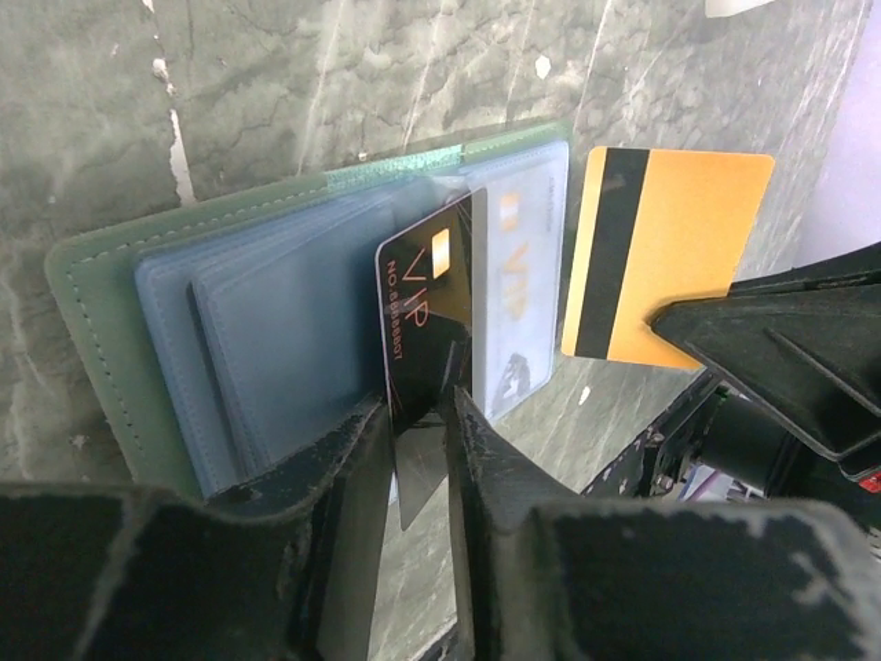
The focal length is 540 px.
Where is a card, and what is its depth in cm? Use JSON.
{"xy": [668, 216], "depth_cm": 17.2}
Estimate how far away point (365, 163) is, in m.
0.13
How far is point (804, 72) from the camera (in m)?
0.38
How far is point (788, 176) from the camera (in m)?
0.43
